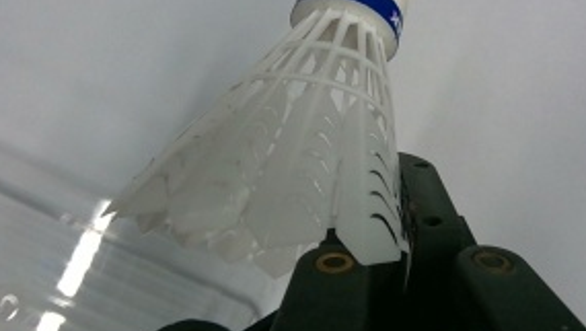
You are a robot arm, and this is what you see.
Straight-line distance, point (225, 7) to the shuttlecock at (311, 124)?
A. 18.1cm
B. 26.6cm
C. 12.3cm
A. 18.1cm
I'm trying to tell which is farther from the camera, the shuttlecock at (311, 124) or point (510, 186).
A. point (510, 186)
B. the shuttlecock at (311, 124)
A. point (510, 186)
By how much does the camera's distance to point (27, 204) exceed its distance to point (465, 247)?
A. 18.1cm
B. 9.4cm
A. 18.1cm
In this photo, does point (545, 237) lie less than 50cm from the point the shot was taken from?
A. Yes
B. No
A. Yes
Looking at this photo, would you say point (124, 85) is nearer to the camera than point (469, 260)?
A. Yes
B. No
B. No
